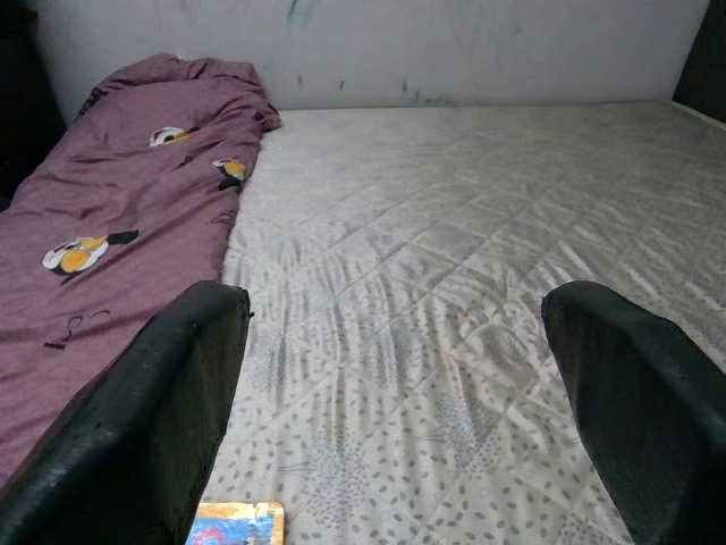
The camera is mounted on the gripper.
Measured from the camera, the spot at pixel 315,262 is 73.4 cm away.
The camera sees the spot at pixel 324,215 at a depth of 85.2 cm.
The spot at pixel 143,520 is at a depth of 6.1 cm.
The spot at pixel 463,517 appears at a camera distance of 42.1 cm.
Between the spot at pixel 401,375 and the spot at pixel 48,274, the lens is nearest to the spot at pixel 401,375.
Along the camera's viewing axis, the spot at pixel 676,407 is 6.4 cm out.
